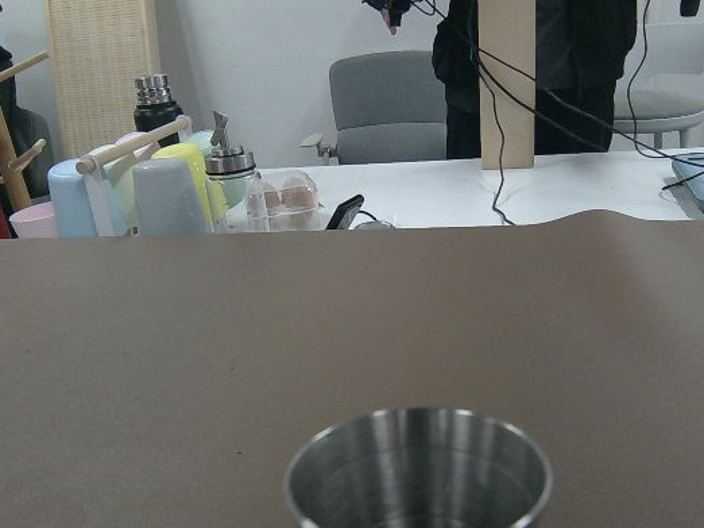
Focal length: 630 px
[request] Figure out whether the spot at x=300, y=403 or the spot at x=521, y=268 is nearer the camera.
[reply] The spot at x=300, y=403.
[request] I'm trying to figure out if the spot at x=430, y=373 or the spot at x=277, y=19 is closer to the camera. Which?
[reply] The spot at x=430, y=373.
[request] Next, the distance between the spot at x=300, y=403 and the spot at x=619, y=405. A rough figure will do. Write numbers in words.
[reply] Seventeen centimetres.
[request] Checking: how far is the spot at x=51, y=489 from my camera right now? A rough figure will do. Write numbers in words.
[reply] Thirty centimetres.
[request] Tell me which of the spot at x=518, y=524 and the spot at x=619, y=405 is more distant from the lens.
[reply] The spot at x=619, y=405.
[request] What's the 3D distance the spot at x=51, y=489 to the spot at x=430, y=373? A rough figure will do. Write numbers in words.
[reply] Twenty centimetres.
